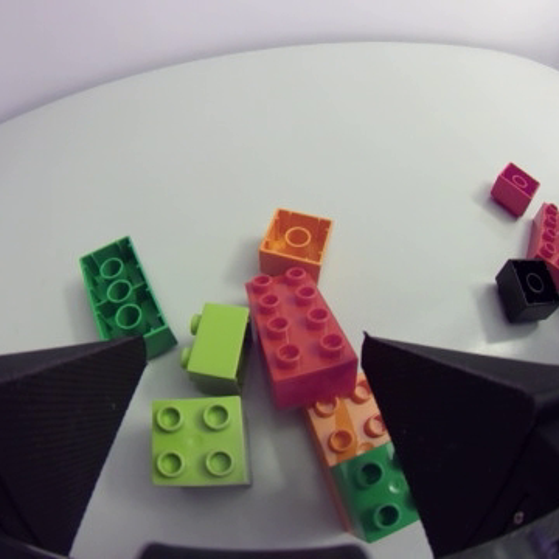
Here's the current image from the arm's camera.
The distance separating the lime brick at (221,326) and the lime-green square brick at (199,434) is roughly 0.046m.
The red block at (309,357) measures 0.031m across.
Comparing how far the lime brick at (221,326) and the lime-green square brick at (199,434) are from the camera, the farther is the lime brick.
